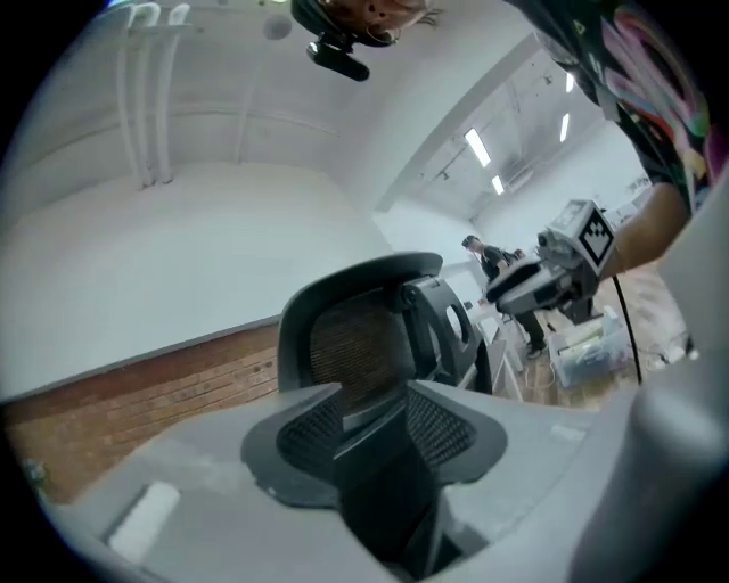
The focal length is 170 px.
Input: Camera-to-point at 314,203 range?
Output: 1.39 metres
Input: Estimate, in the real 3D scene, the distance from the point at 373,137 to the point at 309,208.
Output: 0.88 metres
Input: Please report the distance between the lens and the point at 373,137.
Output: 1.21 metres
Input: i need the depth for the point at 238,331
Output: 0.77 metres
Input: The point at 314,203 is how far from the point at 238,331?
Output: 1.21 metres
